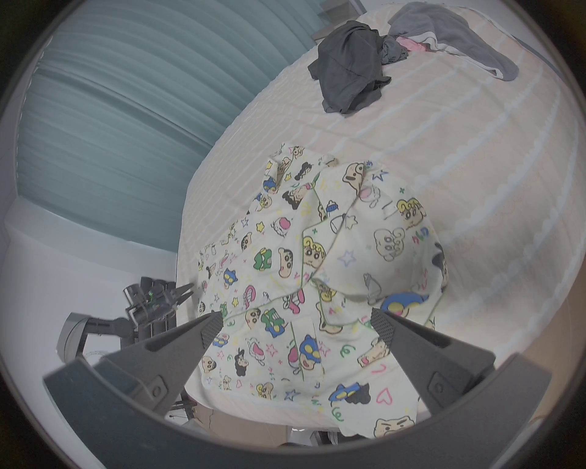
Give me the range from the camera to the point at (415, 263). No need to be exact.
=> Somewhere near 6 inches.
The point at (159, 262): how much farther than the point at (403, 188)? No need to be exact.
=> My estimate is 63 inches.
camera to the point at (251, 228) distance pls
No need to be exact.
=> 14 inches, roughly.
